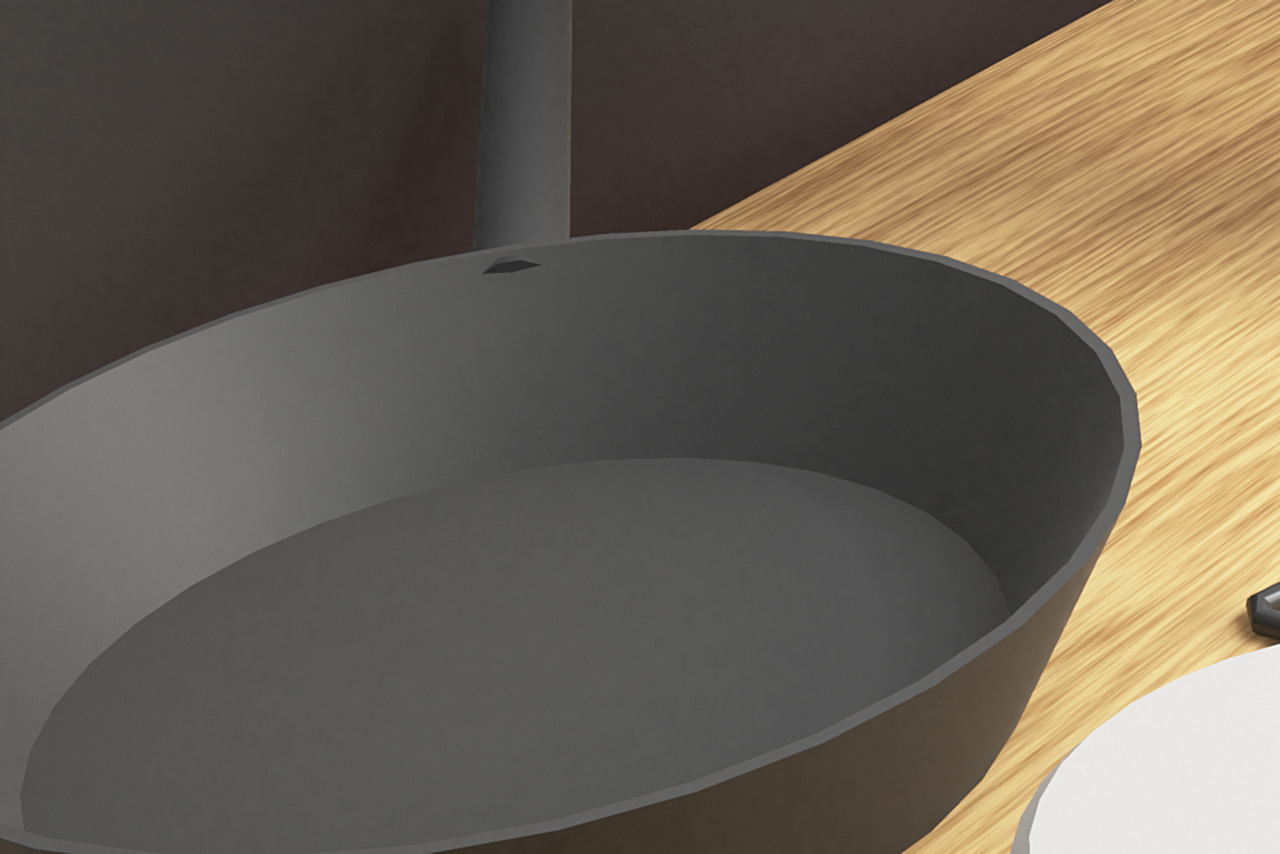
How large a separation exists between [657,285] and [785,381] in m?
0.04

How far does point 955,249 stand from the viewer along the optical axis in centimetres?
72.5

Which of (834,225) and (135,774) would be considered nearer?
(135,774)

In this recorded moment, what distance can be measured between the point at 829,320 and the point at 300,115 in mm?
216

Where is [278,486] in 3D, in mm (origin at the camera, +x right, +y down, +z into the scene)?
(-76, 13, 634)

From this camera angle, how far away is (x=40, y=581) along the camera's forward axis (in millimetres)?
595

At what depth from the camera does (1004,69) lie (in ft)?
2.75

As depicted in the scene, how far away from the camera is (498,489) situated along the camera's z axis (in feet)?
2.09

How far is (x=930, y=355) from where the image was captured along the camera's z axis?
1.967ft

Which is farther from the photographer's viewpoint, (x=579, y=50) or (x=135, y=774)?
(x=579, y=50)

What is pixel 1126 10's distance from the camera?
0.87 meters

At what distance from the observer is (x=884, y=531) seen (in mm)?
590

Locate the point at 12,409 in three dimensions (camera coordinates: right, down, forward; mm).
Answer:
(-154, -4, 737)

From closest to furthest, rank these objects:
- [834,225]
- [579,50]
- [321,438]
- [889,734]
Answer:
[889,734] → [321,438] → [834,225] → [579,50]

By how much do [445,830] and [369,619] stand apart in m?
0.09

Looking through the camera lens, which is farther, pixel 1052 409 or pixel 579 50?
pixel 579 50

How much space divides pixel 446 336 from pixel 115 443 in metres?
0.07

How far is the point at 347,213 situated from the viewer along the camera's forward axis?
80.1 centimetres

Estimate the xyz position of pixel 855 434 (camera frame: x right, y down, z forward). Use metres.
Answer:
(0.044, 0.002, 0.612)

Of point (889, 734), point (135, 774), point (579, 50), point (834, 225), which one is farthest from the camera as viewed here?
point (579, 50)

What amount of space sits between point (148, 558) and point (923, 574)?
16.1 cm

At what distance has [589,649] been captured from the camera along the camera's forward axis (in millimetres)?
566

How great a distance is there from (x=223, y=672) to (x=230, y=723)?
2.1 cm
